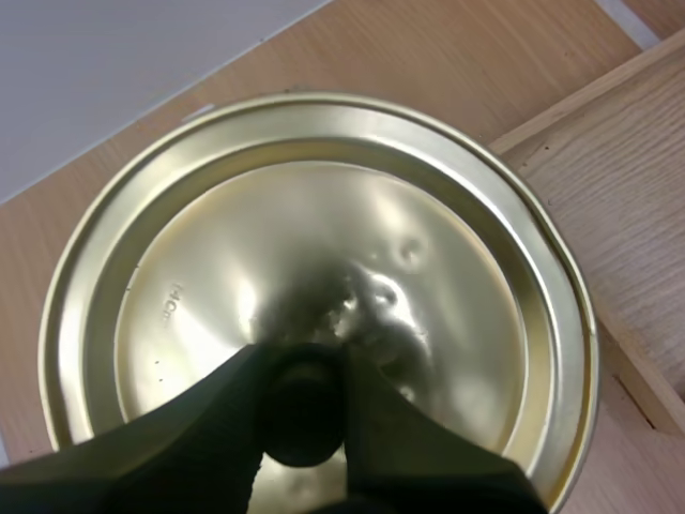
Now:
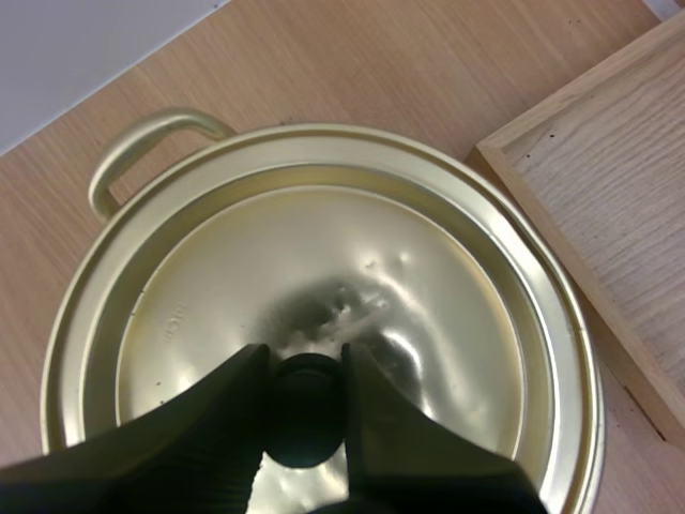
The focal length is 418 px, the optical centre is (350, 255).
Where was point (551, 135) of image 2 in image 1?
[546, 147]
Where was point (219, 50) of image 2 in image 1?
[263, 75]
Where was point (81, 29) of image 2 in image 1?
[152, 57]
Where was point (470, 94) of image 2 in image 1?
[475, 113]
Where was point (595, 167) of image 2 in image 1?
[586, 175]
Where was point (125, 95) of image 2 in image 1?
[182, 110]
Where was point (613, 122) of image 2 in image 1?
[602, 137]
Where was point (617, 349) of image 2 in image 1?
[603, 335]
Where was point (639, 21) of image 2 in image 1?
[626, 53]
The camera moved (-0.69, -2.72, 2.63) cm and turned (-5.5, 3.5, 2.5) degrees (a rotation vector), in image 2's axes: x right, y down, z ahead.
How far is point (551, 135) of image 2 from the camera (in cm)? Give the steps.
Match in image 1: (546, 147)
Lens distortion: small
Corrected for the turn = (546, 147) rotated by (5.5, -3.5, -2.5) degrees = (515, 98)
Shift in y = 98 - 135 = -37 px
Pixels from centre = 98 - 255 = -157 px
Depth = (focal length * move down - pixels from centre * move ahead) / shift = (418 * (-2.72) - (-157) * 2.63) / (-37) = (-1136.96 - (-412.91)) / (-37) = -724.05 / (-37) = 19.6 cm
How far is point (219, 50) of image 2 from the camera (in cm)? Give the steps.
Match in image 1: (263, 75)
Lens distortion: small
Corrected for the turn = (263, 75) rotated by (5.5, -3.5, -2.5) degrees = (222, 27)
Shift in y = 27 - 50 = -23 px
Pixels from centre = 27 - 255 = -228 px
Depth = (focal length * move down - pixels from centre * move ahead) / shift = (418 * (-2.72) - (-228) * 2.63) / (-23) = (-1136.96 - (-599.64)) / (-23) = -537.32 / (-23) = 23.4 cm
